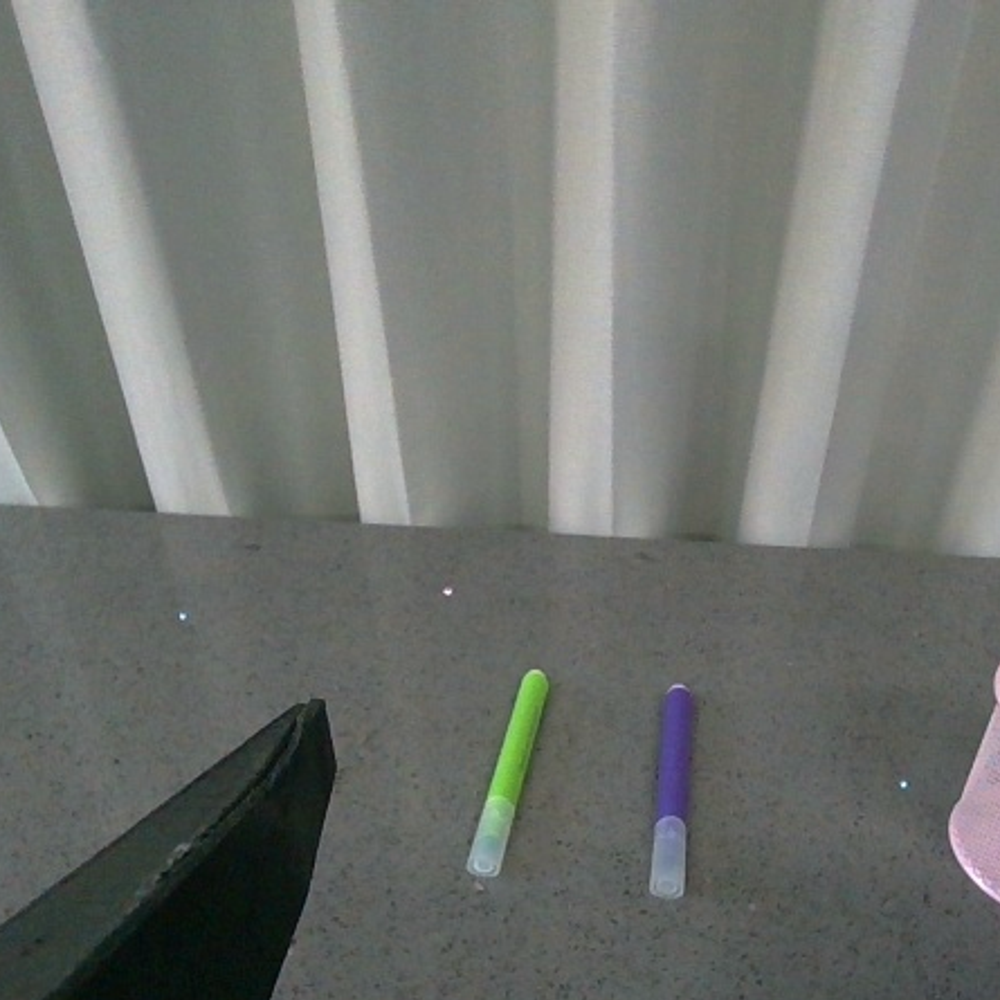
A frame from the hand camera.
Query: Sideways bump of the green marker @ (511,767) with the gripper: leading edge is right or left, camera view?
Result: left
Query: Scanning the image left to right, which of the purple pen @ (673,776) or the green marker @ (511,767) would the arm reach last?
Result: the purple pen
